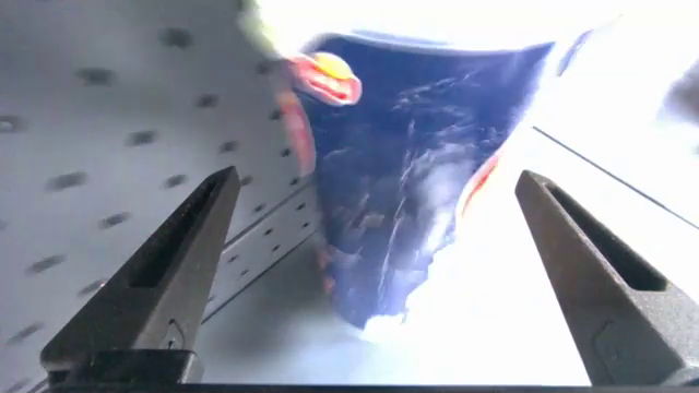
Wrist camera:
nearer the camera? the spot at pixel (89, 159) or the spot at pixel (526, 292)
Format: JSON
=> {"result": "spot at pixel (89, 159)"}
How far away from the viewer does the spot at pixel (504, 369) sit (cm)? Format: JSON
=> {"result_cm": 19.8}
The spot at pixel (263, 105) is how far from the spot at pixel (107, 354) (cm)? Format: JSON
=> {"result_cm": 10.0}
Please tell me whether the spot at pixel (144, 219) or the spot at pixel (107, 354) is farther from the camera. Format: JSON
=> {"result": "spot at pixel (144, 219)"}
Which sits in front relative to the camera, the spot at pixel (174, 118) or the spot at pixel (263, 105)? Format: JSON
=> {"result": "spot at pixel (174, 118)"}
